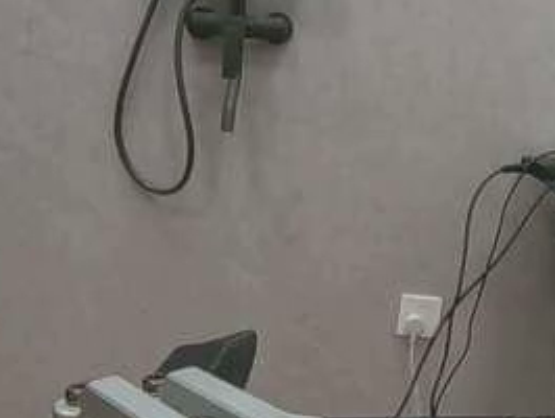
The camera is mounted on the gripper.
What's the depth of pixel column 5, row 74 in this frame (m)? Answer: 1.57
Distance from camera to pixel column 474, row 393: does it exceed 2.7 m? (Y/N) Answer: N
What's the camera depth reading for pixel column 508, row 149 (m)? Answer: 1.55
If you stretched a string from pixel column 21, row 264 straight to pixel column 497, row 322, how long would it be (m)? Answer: 0.93
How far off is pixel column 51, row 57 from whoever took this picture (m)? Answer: 1.56
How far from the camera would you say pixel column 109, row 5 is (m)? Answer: 1.53
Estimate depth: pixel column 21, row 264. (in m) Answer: 1.66
